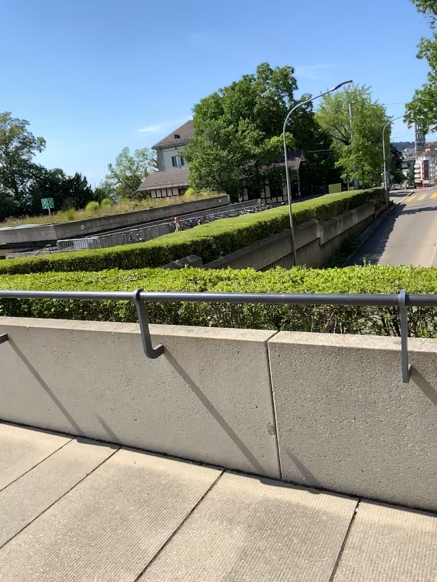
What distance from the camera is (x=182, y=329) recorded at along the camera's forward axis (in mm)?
2688

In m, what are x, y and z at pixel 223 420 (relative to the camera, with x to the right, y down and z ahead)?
(0.03, 0.75, 2.67)

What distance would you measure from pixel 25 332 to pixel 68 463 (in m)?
0.98

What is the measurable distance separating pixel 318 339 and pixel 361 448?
57 centimetres

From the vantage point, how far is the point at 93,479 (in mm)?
2729

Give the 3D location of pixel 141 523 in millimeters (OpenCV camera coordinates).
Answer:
(-368, 1149, 2334)

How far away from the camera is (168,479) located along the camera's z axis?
8.74 feet

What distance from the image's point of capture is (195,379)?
2682 mm

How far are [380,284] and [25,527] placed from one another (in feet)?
7.89

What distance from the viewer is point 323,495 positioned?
2.41 meters

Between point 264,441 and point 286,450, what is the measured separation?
129 millimetres

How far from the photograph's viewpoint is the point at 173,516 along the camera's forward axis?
2.36m

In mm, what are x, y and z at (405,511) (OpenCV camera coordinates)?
(861, 1043, 2223)

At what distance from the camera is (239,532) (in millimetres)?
2211

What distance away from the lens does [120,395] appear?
300 centimetres

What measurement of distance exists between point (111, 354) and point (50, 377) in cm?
62

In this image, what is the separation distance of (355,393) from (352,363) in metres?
0.15

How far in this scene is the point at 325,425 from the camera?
238 cm
